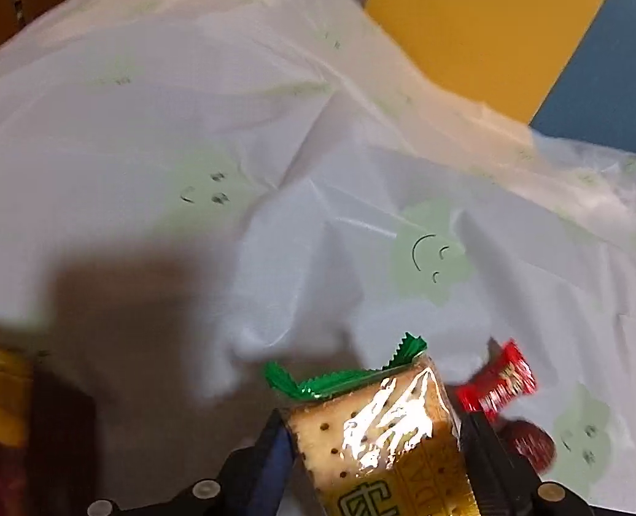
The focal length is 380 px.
As far as I can tell, the cracker pack seen at <403, 494> is 9.7 cm from the camera.
The range from the camera to the spot at pixel <52, 377> is 13.4 cm.
From where the picture was taken, the spot at pixel <417, 128> is about 45.9 cm away.
In terms of distance to the camera, between the spot at pixel <506, 146> and the spot at pixel <145, 269> the larger belongs to the spot at pixel <506, 146>.
The distance between the lens and the spot at pixel <443, 5> is 53.0 cm.
When the spot at pixel <558, 160> and the spot at pixel <213, 123> are compared by distance to the camera, the closer is the spot at pixel <213, 123>.
